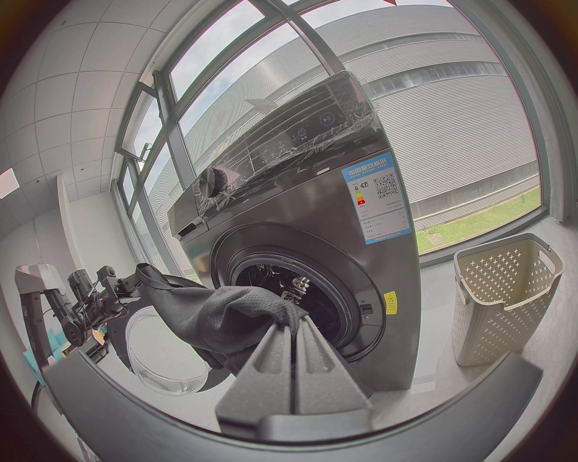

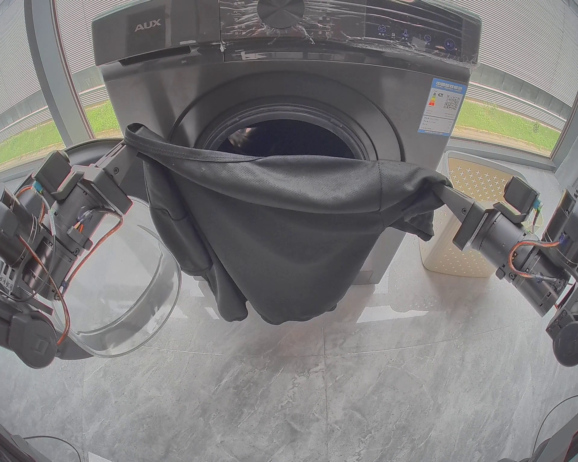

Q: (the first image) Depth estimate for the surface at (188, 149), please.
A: about 131.6 centimeters
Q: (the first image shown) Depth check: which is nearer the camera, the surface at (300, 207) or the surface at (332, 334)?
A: the surface at (300, 207)
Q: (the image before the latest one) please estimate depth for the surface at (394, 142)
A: about 67.4 centimeters
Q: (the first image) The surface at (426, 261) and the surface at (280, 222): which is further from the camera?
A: the surface at (426, 261)
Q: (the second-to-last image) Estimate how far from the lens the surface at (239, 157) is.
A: about 24.1 centimeters
